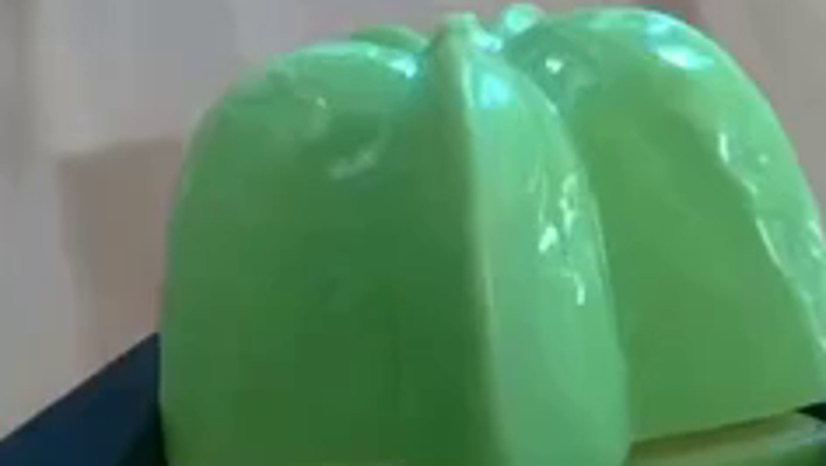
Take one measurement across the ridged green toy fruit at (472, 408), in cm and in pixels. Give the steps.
Actual span ≈ 4.7 cm
Opposite edges: (162, 408), (799, 408)
Apparent span = 799 − 162 = 637 px
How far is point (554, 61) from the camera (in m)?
0.085
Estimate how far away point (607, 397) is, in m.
0.080
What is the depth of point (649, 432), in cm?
8.2
